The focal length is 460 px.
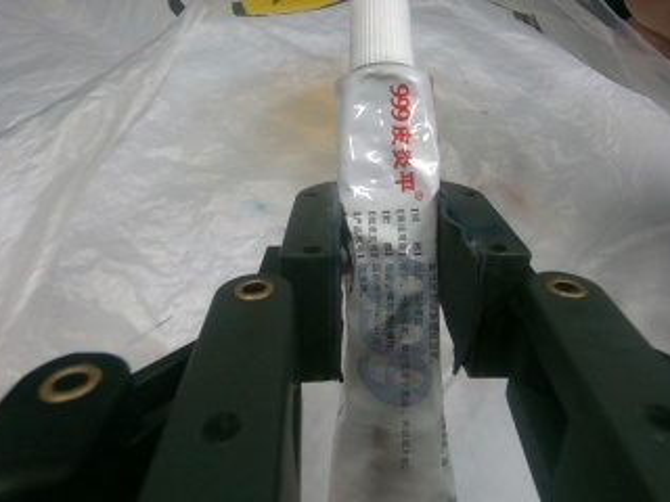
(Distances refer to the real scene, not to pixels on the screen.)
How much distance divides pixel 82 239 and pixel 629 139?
1.135 ft

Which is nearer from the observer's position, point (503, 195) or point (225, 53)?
point (503, 195)

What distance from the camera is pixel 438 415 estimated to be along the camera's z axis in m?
0.096

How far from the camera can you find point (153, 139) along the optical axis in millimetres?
277

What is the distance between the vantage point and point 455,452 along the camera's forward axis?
0.175m

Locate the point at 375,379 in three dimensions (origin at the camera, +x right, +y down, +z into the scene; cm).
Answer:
(0.9, 2.7, 9.4)

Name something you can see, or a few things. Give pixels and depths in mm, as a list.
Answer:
- ointment tube (386, 197): 97 mm

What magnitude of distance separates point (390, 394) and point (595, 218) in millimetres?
223

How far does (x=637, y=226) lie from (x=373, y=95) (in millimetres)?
234

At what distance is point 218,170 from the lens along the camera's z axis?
0.265 m

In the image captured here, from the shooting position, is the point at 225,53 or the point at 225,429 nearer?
the point at 225,429

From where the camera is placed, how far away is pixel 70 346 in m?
0.191

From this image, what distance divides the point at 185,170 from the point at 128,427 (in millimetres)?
220

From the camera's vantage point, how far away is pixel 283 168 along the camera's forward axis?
26.9cm

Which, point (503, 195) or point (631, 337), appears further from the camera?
point (503, 195)

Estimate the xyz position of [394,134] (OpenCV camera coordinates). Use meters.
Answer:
(0.013, -0.024, 0.095)

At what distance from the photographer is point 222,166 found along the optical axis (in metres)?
0.267

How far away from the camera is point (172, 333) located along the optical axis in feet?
0.653
